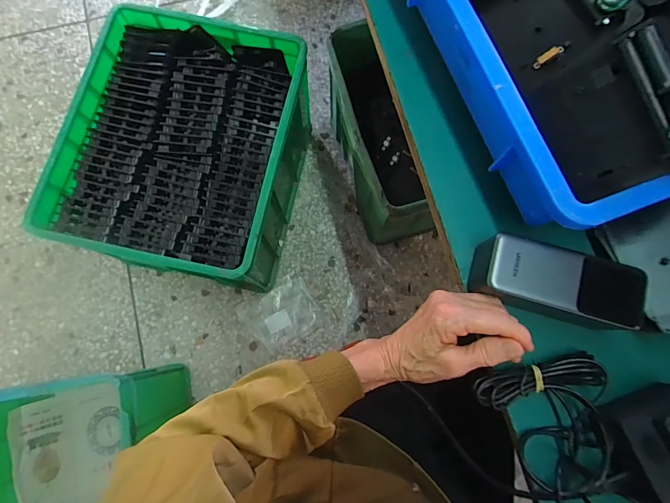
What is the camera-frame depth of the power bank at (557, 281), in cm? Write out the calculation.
Opposite edges: (471, 262), (644, 305)
True size parallel to the image plane ~ 15.8 cm
Apparent size = sqrt((644 - 471)**2 + (305 - 262)**2) = 178 px
Focal length ~ 370 px
Distance from the camera = focal length * true size / apparent size = 370 * 15.8 / 178 = 32.8 cm
